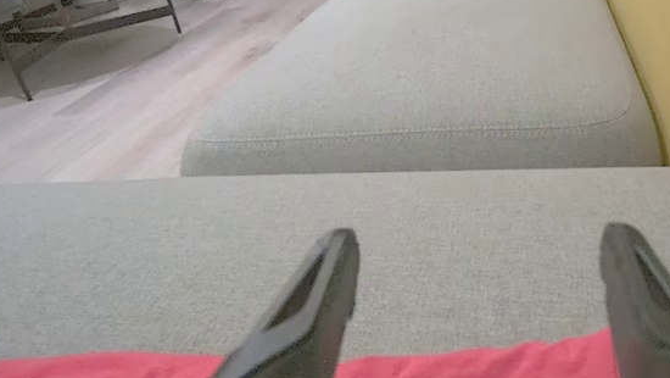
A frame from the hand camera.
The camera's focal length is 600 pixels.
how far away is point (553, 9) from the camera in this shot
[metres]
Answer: It's about 0.875 m away.
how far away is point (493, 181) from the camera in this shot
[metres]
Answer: Maybe 0.449 m.
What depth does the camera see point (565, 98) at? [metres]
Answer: It's 0.631 m away.
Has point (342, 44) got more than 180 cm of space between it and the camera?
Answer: no
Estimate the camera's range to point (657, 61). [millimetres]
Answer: The camera is 634 mm from point (657, 61).
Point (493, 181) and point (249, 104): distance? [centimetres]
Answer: Best guess: 39.7 cm.
